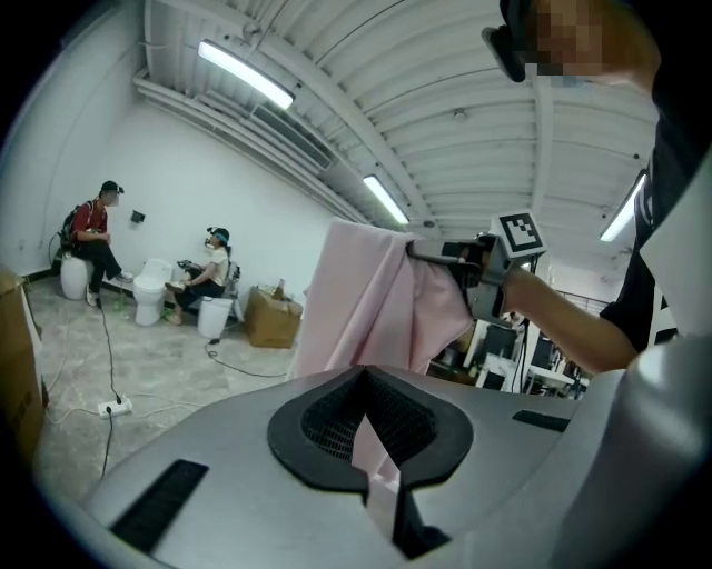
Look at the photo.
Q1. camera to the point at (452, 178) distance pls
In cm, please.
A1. ~186.6 cm

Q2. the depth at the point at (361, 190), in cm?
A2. ~286.5 cm

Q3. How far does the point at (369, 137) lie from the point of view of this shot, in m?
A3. ~1.500 m

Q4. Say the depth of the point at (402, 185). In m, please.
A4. ~2.156 m

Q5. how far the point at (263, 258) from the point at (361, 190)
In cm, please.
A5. ~207.8 cm

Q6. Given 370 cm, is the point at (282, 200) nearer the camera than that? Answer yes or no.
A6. yes

